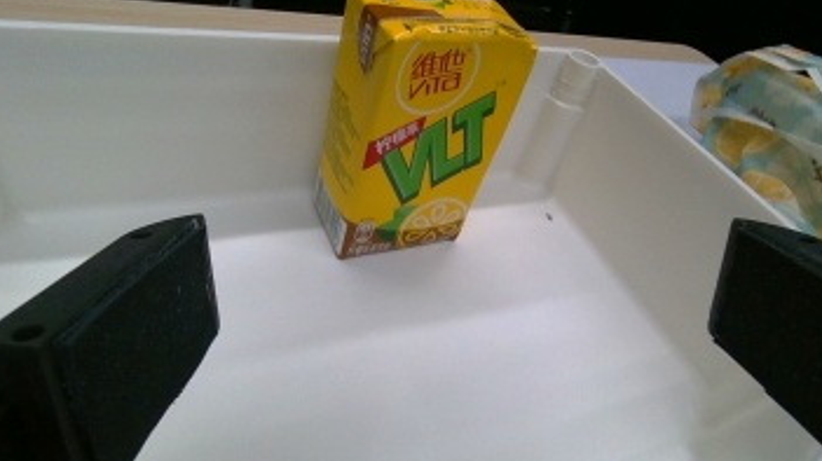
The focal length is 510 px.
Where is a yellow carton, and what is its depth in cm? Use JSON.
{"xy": [420, 115], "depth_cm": 19.1}
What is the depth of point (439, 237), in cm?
25.1
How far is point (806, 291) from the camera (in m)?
0.07
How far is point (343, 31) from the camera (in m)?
0.19
